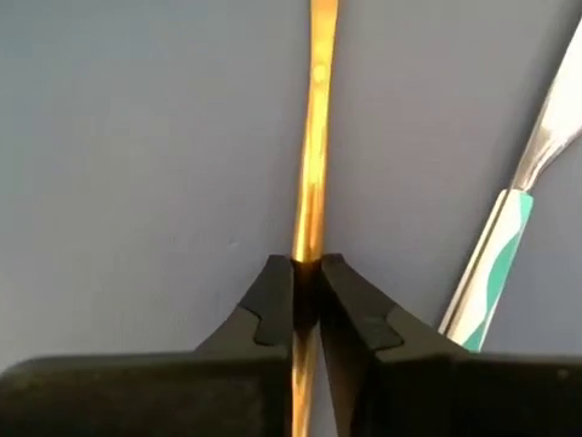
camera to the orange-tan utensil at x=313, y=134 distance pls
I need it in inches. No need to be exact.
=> 4 inches from the camera.
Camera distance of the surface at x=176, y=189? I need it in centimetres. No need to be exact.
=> 9 centimetres.
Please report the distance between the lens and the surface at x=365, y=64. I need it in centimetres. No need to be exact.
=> It's roughly 10 centimetres from the lens.
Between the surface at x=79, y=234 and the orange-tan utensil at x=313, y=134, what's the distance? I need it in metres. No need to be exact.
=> Roughly 0.06 metres.
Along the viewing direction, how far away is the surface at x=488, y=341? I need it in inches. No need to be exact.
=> 4 inches or so.
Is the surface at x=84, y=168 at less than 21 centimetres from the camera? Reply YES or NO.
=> YES
